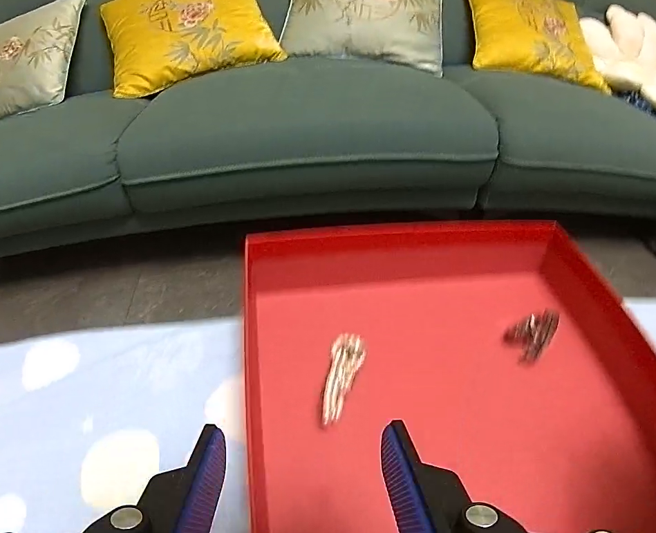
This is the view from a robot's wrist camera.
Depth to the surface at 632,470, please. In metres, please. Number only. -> 0.187
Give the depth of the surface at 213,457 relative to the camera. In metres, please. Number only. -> 0.098
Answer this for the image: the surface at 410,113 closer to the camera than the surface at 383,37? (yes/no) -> yes
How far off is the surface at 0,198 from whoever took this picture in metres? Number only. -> 0.650
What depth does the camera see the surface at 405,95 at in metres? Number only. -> 0.785
